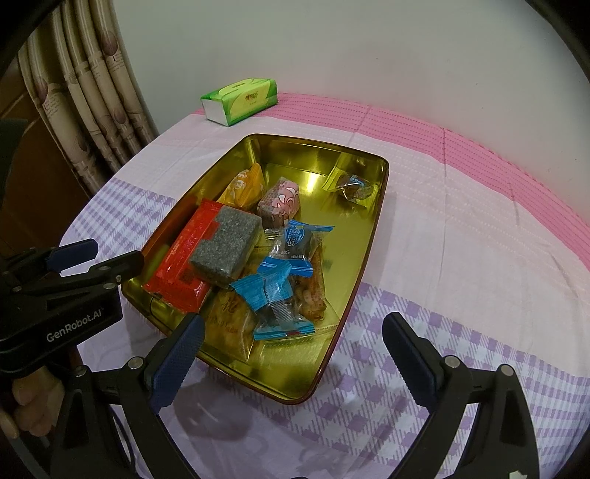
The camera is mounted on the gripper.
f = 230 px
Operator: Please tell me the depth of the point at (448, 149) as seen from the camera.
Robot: 303 mm
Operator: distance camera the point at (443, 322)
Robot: 164 mm
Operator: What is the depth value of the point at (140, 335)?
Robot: 176 mm
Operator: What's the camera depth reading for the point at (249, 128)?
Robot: 367 mm
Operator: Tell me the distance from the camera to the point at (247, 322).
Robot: 156 mm
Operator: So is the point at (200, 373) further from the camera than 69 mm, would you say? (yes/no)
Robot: yes
